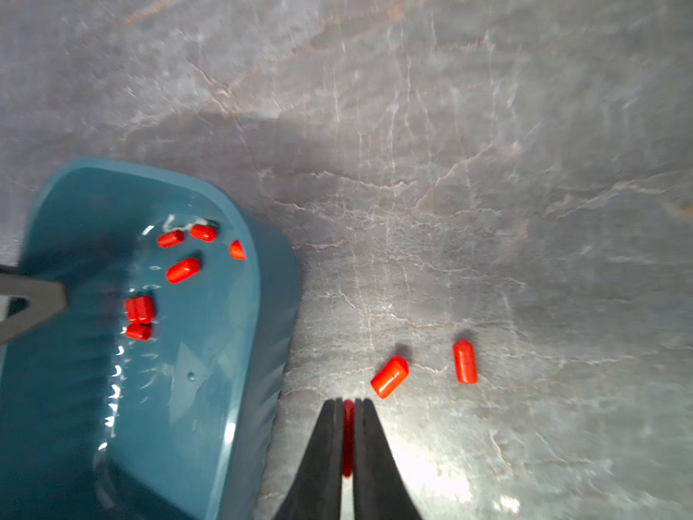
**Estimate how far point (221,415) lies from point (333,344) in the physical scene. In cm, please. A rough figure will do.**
9 cm

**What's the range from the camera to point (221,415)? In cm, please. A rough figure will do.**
20 cm

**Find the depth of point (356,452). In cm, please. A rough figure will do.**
8 cm

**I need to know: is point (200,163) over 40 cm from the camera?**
Nope

